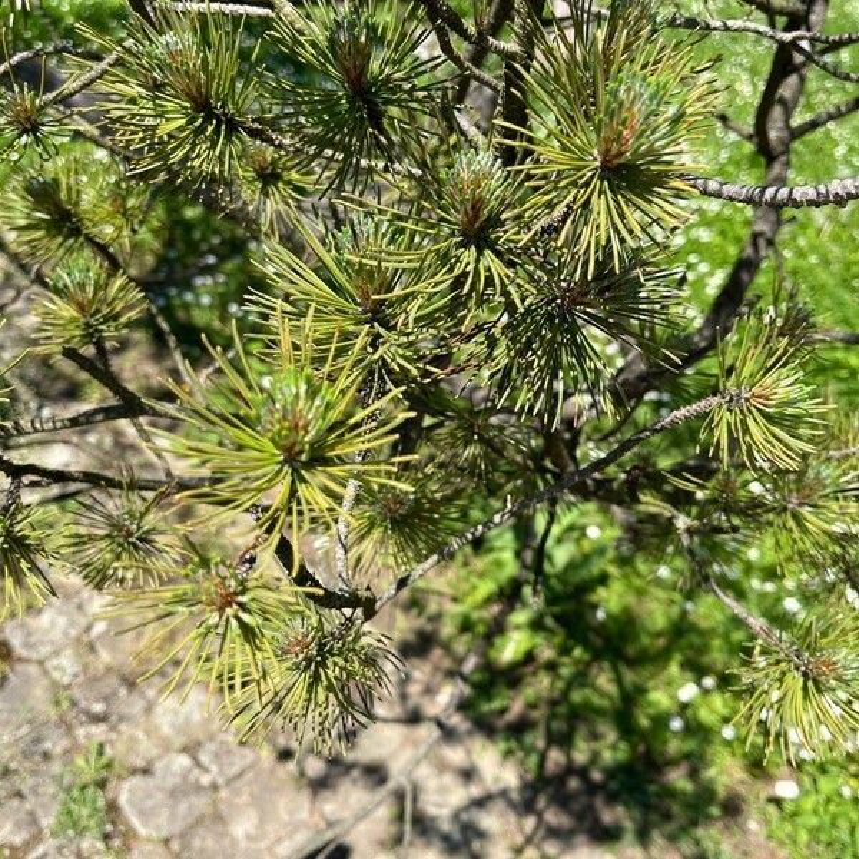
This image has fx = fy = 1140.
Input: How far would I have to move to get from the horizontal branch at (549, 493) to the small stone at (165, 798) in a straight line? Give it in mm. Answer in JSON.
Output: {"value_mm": 664}
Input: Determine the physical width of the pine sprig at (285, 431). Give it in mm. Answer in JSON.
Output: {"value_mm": 89}
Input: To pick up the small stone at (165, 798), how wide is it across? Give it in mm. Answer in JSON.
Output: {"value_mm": 81}
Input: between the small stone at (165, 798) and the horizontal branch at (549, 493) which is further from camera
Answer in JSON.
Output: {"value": "small stone"}
